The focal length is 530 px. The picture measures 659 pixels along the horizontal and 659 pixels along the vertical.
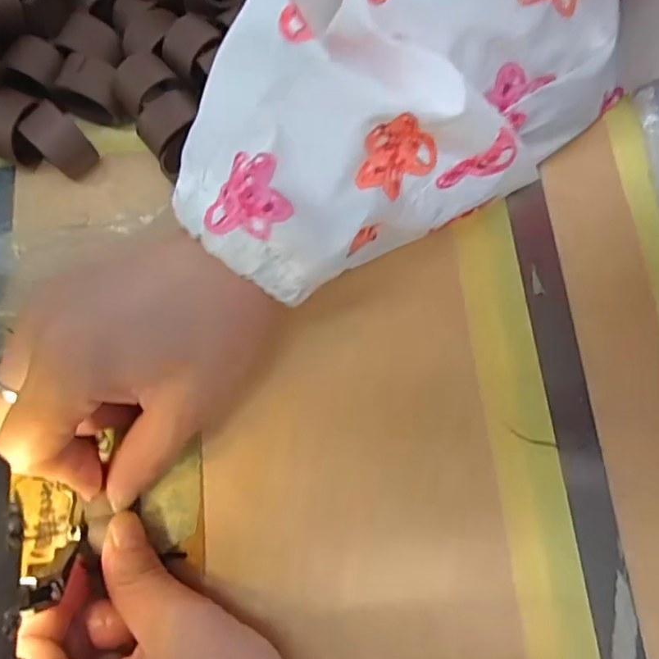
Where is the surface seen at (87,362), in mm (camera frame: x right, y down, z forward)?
(-72, 10, 158)

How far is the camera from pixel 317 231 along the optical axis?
0.548 feet

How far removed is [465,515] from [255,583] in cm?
8.1

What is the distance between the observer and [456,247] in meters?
0.224

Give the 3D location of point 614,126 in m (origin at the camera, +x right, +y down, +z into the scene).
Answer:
(0.123, -0.088, 0.236)

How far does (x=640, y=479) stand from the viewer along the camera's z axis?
0.199 meters

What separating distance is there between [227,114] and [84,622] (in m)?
0.179

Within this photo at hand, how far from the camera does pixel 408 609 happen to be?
191 millimetres

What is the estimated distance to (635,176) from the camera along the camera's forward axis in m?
0.233

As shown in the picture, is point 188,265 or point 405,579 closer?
point 188,265

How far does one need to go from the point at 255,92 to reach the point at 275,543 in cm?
15.5

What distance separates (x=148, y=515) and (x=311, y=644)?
0.077 meters

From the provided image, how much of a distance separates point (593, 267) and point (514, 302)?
0.034m

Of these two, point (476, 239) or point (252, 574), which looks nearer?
point (252, 574)

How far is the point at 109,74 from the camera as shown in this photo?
0.230m

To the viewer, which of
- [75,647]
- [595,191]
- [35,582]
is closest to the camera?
[35,582]

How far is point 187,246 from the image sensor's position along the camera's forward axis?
0.585 feet

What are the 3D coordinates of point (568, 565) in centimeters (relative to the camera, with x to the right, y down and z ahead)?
(8.6, 8.5, 19.3)

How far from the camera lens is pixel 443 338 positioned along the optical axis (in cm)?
21.8

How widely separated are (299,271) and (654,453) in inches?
5.84

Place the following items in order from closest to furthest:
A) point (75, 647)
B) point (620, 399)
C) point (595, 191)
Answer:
1. point (75, 647)
2. point (620, 399)
3. point (595, 191)

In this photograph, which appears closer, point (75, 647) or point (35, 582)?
point (35, 582)

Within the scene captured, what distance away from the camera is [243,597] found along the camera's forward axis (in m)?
0.196
